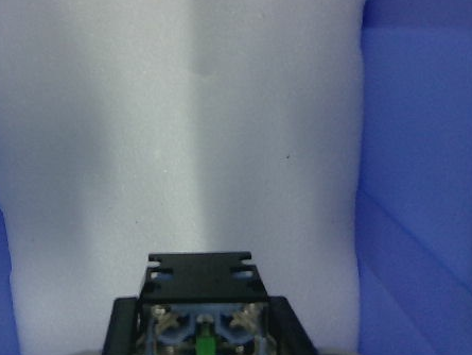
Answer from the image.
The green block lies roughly 1.0 in from the fingertips.
